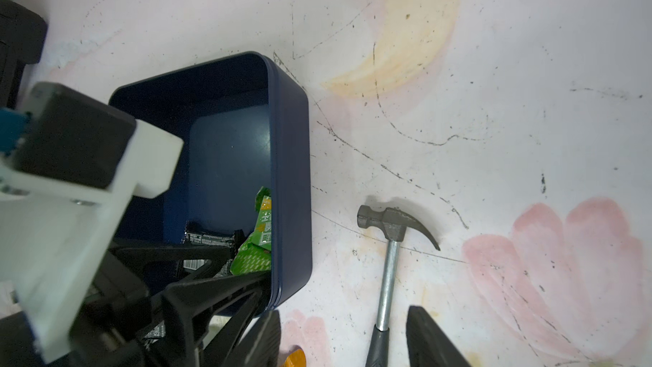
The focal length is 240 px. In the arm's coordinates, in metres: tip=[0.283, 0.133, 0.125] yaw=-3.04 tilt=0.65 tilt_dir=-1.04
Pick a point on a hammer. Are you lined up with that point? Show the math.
Hammer: at (387, 264)
Where the gripper would land if it went straight down: (381, 268)
Error right in the image ≈ 0.005 m
Error up in the image ≈ 0.003 m
Image right, in the arm's axes = (cos(yaw), sin(yaw)) = (cos(-3.04), sin(-3.04)) = (-0.995, -0.101)
Image up, in the arm's axes = (-sin(yaw), cos(yaw)) = (0.101, -0.995)
Move = error right · image right + error up · image up = 0.005 · (-0.995, -0.101) + 0.003 · (0.101, -0.995) = (-0.005, -0.003) m
Target = tip + move = (0.283, 0.133) + (-0.005, -0.003) = (0.278, 0.130) m
Length of the move = √((-0.005)² + (-0.003)²) = 0.006 m
Lined up (within 0.02 m)? 0.006 < 0.02, so yes
